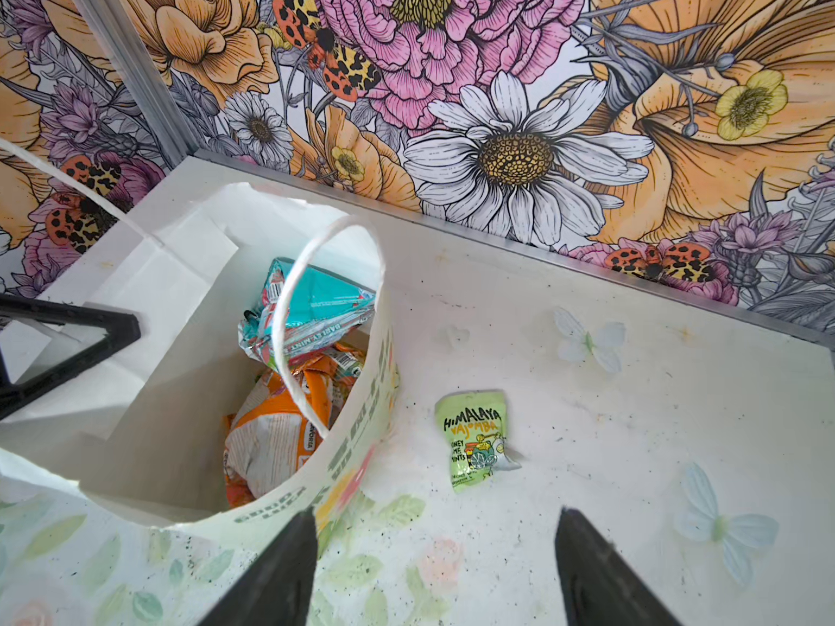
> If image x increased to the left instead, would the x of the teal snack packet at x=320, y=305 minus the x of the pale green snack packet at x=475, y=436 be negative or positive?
Positive.
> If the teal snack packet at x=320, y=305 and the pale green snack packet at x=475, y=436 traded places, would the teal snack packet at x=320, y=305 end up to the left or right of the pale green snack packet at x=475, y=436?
Right.
